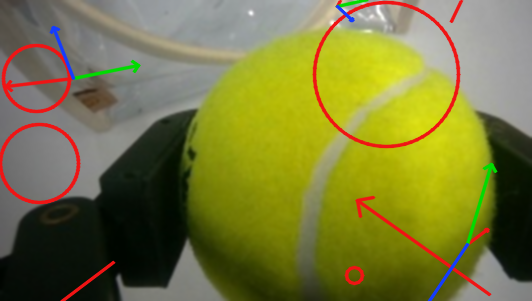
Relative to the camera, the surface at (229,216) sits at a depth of 6.7 cm.
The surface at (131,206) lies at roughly 7.4 cm from the camera.
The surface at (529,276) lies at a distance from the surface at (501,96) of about 23.2 cm.
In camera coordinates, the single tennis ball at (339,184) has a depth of 6.1 cm.
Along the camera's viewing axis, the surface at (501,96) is 26.1 cm out.
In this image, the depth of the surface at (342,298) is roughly 6.3 cm.
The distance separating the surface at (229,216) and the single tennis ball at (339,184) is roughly 2.1 cm.
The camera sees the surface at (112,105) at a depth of 26.9 cm.
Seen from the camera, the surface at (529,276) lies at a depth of 7.5 cm.
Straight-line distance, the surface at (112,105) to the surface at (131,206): 21.6 cm.
